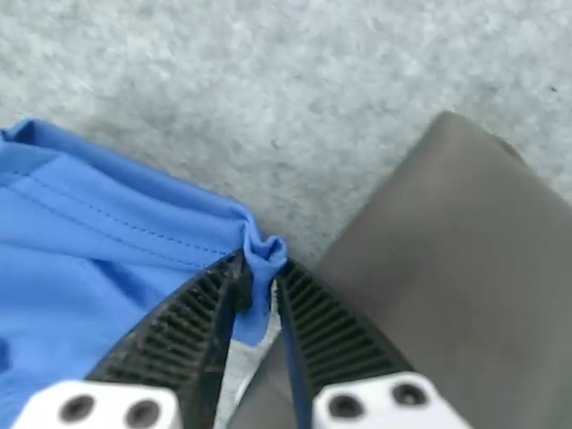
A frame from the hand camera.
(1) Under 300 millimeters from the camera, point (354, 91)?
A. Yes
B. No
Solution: A
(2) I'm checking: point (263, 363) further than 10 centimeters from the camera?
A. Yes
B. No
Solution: A
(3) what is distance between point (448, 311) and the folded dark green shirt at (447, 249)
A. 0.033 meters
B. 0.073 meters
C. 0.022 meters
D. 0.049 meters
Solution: C
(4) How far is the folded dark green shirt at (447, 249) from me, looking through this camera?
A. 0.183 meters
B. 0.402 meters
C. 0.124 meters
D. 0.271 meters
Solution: C
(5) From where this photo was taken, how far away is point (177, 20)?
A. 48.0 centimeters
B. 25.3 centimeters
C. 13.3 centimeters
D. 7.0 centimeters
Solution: C
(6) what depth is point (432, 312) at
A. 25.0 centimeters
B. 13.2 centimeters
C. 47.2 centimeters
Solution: B
